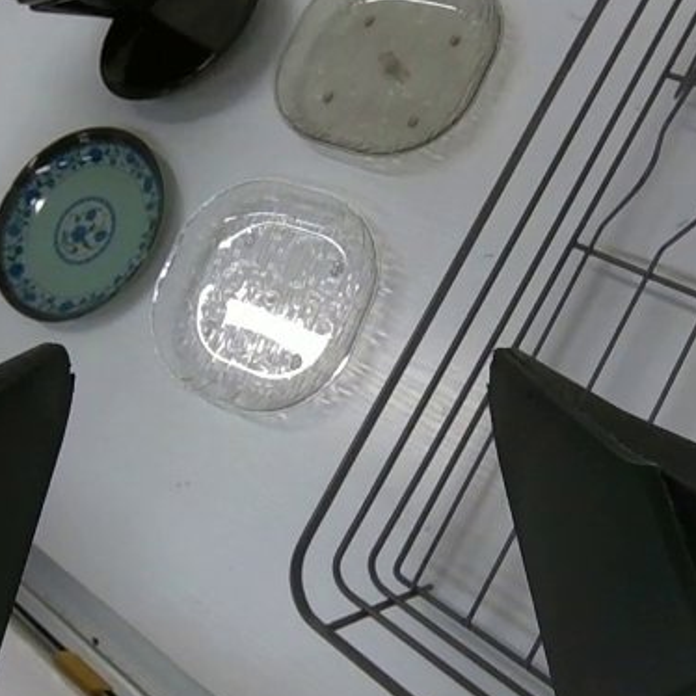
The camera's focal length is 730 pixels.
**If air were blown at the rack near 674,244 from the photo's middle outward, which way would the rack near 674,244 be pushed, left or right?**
right

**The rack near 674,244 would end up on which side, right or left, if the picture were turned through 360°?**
right

